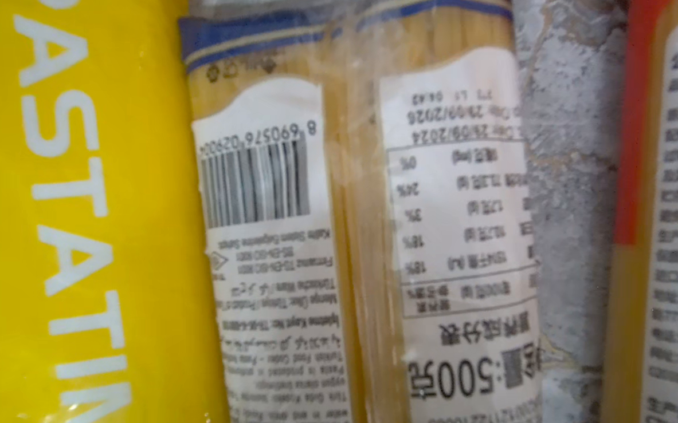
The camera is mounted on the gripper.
Checking: how far is the dark-blue-ended bag @ x=360, y=199 from my camera right now? [inches] Digits only.
=> 3.4
What is the true 3D distance from the point at x=307, y=392 to the dark-blue-ended bag @ x=360, y=199? [inches] Digits only.
=> 1.7
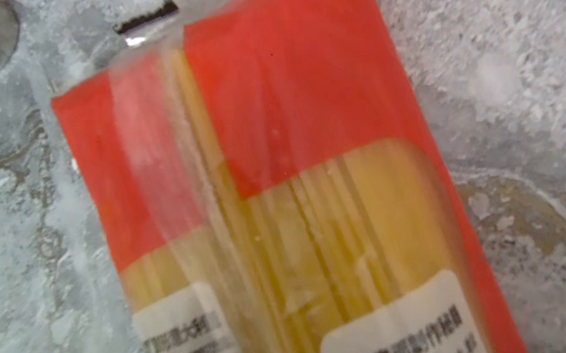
Checking: how far is the point at x=268, y=270 from my camera right now? [inches] Digits only.
=> 3.4
What is the true 3D distance from the red-ended bag @ x=291, y=91 to the point at x=56, y=269? [inches] Digits only.
=> 4.4
